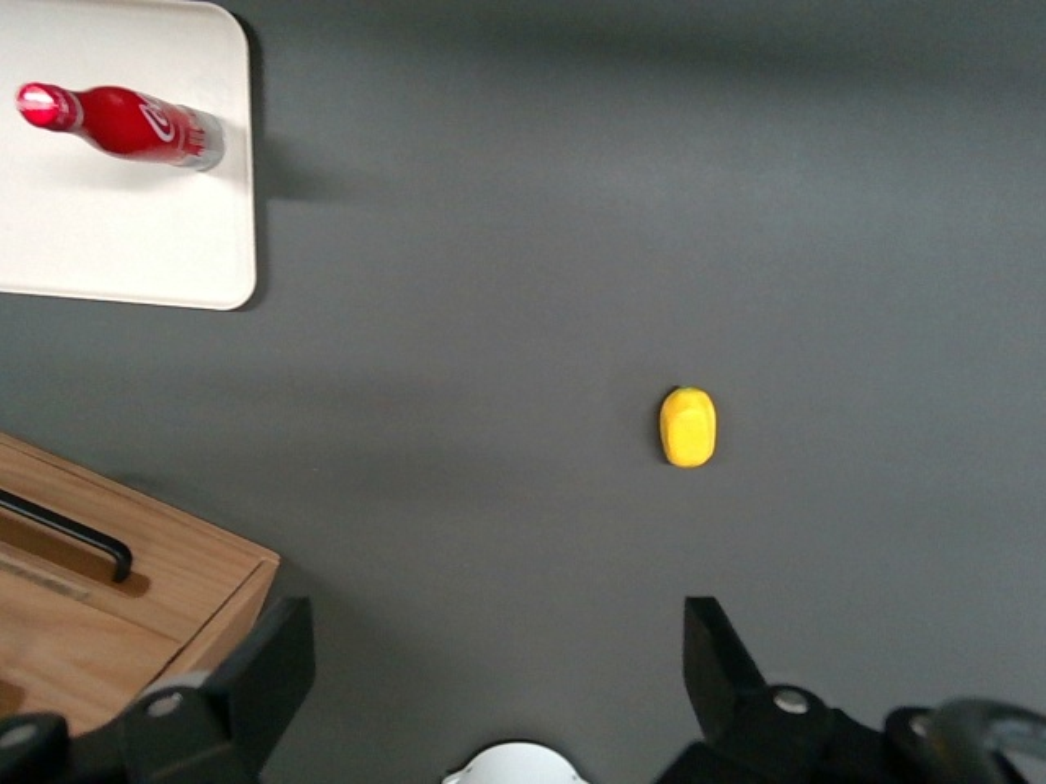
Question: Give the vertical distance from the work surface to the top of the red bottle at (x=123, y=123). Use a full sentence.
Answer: The top of the red bottle at (x=123, y=123) is 18.2 cm above the work surface.

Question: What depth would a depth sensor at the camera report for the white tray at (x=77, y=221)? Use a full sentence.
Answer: The white tray at (x=77, y=221) has a depth from the camera of 59.4 cm.

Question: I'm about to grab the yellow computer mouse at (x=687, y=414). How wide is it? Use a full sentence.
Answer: Width-wise, the yellow computer mouse at (x=687, y=414) comes in at 5.0 cm.

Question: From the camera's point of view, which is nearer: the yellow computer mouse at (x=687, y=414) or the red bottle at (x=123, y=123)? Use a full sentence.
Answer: Measured from the camera, the closer of the yellow computer mouse at (x=687, y=414) and the red bottle at (x=123, y=123) is the red bottle.

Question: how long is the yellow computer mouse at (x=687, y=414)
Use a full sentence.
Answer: Taking its longest dimension, the yellow computer mouse at (x=687, y=414) measures about 7.5 cm.

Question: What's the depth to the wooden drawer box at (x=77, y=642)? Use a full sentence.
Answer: The depth of the wooden drawer box at (x=77, y=642) is 48.1 cm.

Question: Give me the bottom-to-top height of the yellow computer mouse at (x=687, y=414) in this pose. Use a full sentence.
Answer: As it sits, the yellow computer mouse at (x=687, y=414) is 4.2 cm tall.

